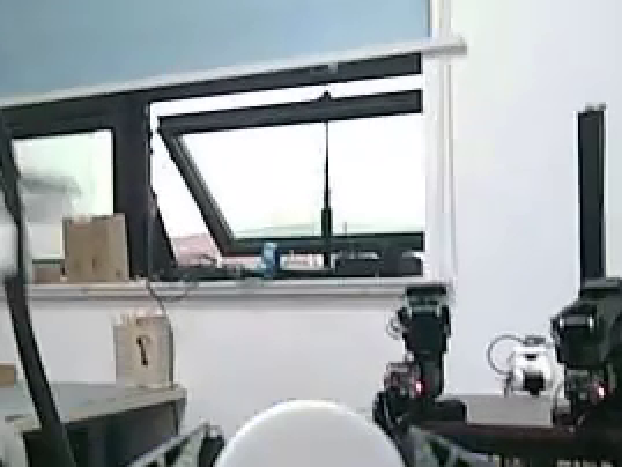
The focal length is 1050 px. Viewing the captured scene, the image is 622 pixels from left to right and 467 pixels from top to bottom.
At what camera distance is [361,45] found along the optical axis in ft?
6.901

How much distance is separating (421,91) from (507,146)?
0.208 meters

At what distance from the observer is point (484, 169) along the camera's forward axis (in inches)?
77.53

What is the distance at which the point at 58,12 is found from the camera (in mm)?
2466

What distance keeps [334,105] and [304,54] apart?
0.410 feet

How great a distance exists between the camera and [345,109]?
211.9cm

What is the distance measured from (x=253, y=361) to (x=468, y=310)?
491 millimetres

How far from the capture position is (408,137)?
2055 millimetres

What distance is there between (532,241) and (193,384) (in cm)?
81.5

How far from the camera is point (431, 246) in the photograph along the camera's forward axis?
2010 millimetres

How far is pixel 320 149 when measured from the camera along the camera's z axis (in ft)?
7.051

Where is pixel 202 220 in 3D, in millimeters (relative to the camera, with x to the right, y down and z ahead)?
(-236, -27, 2292)

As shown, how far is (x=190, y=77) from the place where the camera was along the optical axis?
2.284m

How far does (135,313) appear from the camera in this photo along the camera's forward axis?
232.0cm

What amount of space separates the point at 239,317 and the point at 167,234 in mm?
271

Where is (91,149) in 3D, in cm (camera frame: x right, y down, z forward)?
(-49.7, -19.1, 242.0)

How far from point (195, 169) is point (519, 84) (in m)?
0.747

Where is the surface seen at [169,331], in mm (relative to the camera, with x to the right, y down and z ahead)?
(-306, 214, 2284)
